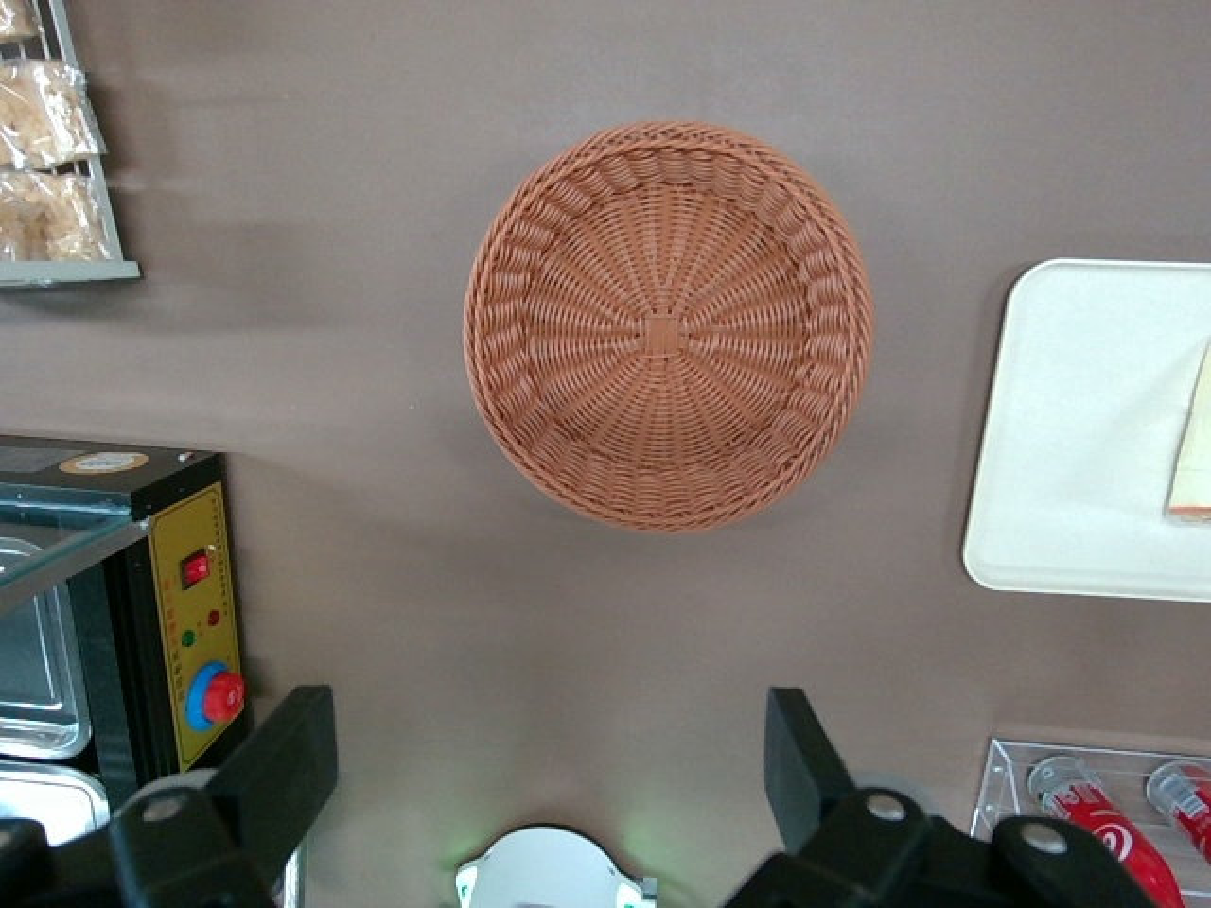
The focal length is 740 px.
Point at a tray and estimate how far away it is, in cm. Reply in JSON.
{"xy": [1104, 339], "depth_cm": 55.2}
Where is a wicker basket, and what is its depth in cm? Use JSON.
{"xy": [666, 339], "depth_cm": 57.0}
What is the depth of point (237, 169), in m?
0.57
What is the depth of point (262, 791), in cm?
11.7
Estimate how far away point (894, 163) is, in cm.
53.2
